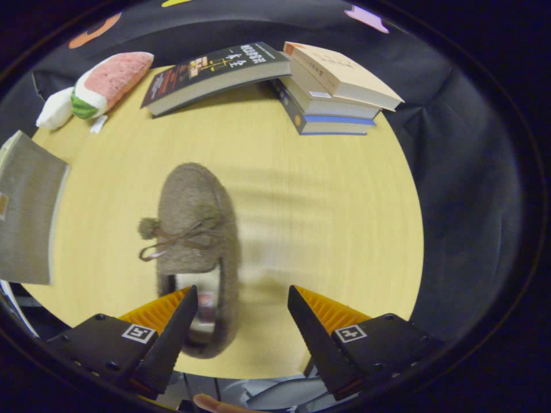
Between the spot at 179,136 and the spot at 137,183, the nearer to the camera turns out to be the spot at 137,183.
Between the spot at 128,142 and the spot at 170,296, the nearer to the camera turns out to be the spot at 170,296.
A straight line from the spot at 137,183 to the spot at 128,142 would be 11.1 cm long.
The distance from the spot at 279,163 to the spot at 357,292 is 24.2 cm.
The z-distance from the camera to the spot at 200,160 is 24.0 cm.
